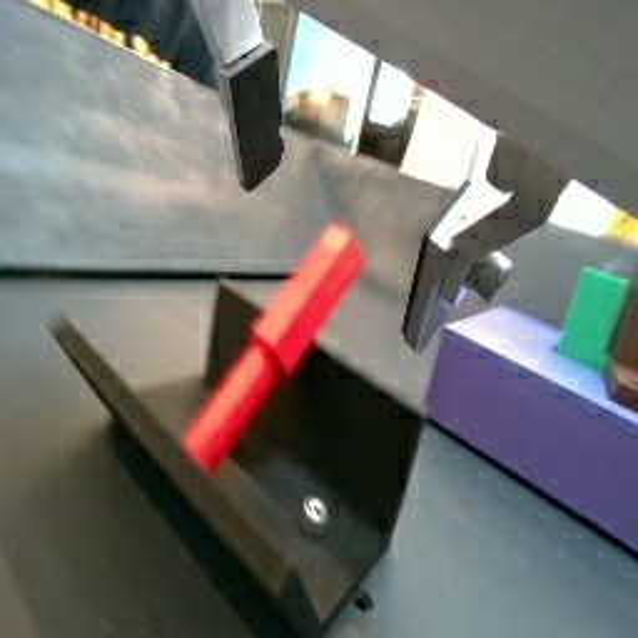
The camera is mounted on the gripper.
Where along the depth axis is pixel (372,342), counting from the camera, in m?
About 0.389 metres.
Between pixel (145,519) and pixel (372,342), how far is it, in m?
About 0.281 metres.
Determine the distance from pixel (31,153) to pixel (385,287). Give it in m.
About 0.457 metres.
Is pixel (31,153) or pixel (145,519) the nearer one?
Pixel (145,519).
